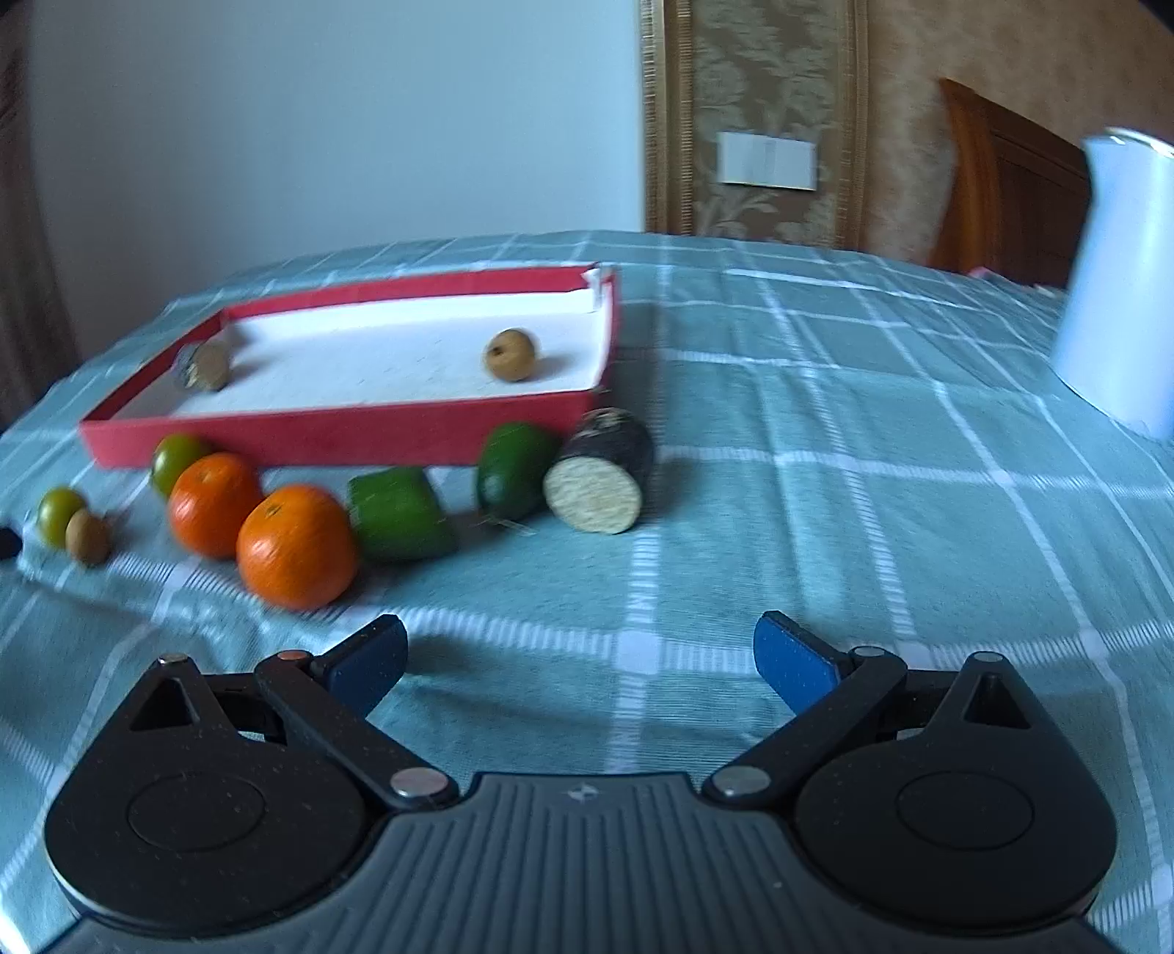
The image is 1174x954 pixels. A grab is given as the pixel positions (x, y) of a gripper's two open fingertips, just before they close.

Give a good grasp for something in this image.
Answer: [[238, 614], [456, 505]]

